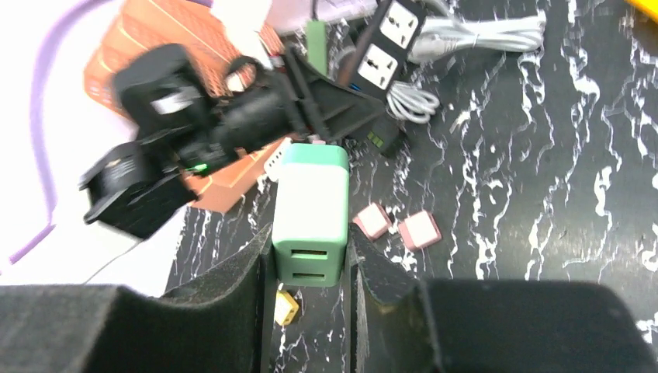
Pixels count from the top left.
Prompt: First claim: the socket strip is closer to the camera than the mint plug. Second claim: the mint plug is closer to the camera than the socket strip. Which should be accepted, the first claim or the second claim?
Response: the second claim

Prompt: Suppose the socket strip and the mint plug were aligned directly in front of the lens, one behind the other. Which would be hidden, the socket strip or the mint plug?
Response: the socket strip

Prompt: Rotate this image 180 degrees: would the socket strip then appear lower than the mint plug?
Response: yes

